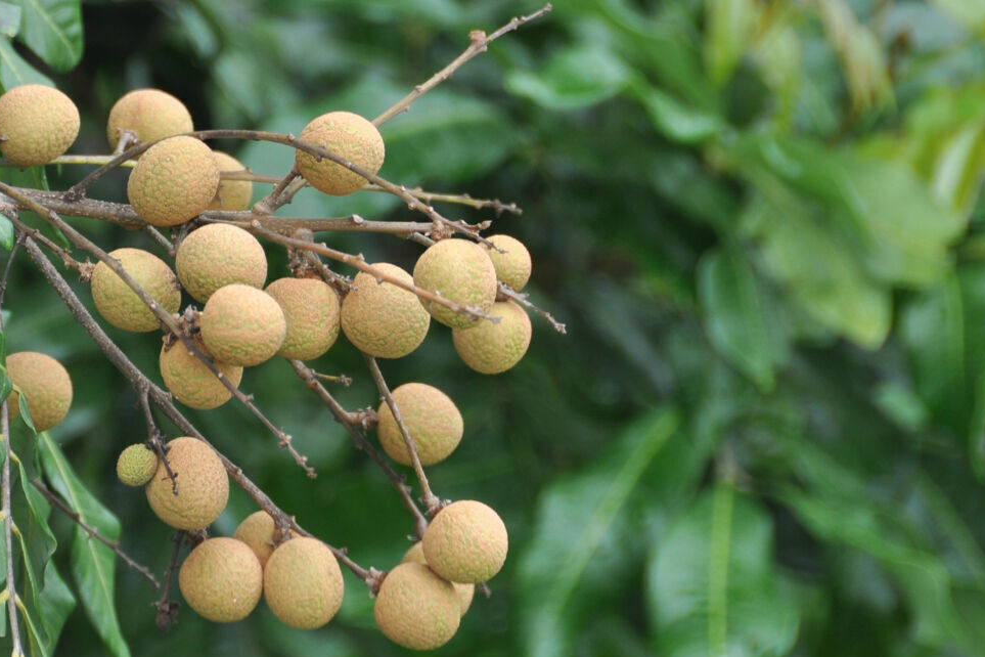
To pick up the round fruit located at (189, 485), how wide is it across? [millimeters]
23

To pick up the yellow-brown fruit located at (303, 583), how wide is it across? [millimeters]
24

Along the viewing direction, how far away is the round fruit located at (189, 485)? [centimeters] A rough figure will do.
36

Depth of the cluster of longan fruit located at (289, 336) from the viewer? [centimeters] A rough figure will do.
36

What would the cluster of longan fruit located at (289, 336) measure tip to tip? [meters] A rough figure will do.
0.17

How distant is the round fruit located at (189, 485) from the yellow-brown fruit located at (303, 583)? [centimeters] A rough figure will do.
4

